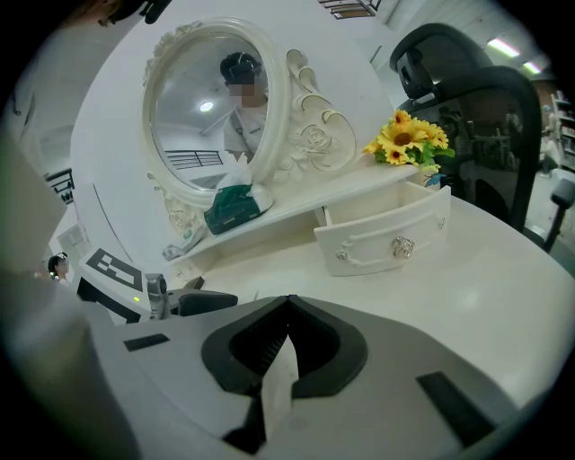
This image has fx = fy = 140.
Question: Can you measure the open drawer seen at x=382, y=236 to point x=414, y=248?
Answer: 4.6 cm

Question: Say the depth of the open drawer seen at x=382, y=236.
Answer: 12.5 cm

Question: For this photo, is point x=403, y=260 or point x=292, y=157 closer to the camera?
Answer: point x=403, y=260

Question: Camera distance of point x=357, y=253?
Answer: 14.3 cm

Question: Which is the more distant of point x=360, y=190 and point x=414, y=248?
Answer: point x=360, y=190

